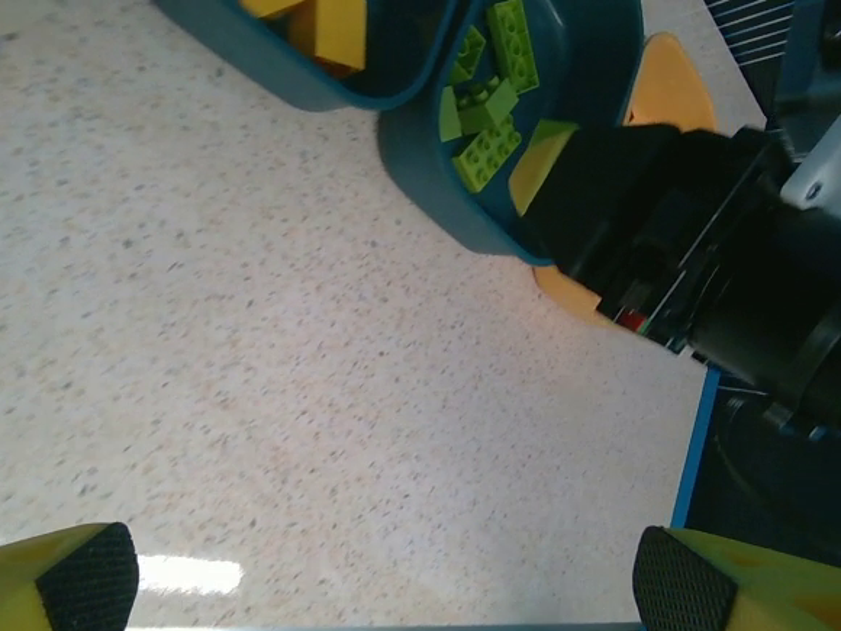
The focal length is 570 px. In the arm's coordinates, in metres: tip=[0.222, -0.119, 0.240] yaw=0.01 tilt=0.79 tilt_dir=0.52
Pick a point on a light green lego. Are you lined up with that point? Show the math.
Light green lego: at (485, 108)
Spot straight below the gripper: (70, 376)
Gap right in the picture ~ 0.256 m
Gap up in the picture ~ 0.161 m
Picture right, in the arm's axes = (cos(yaw), sin(yaw)) = (cos(0.01), sin(0.01)) = (1.000, 0.010)
Picture up, in the arm's axes = (-sin(yaw), cos(yaw)) = (-0.010, 1.000)
Move = gap right * picture right + gap up * picture up = 0.256 * (1.000, 0.010) + 0.161 * (-0.010, 1.000) = (0.254, 0.164) m
Goal = tip + move = (0.222, -0.119) + (0.254, 0.164) = (0.476, 0.045) m
Distance to move = sqrt(0.254**2 + 0.164**2) = 0.302 m
Lined up (within 0.02 m)? 0.302 >= 0.02, so no
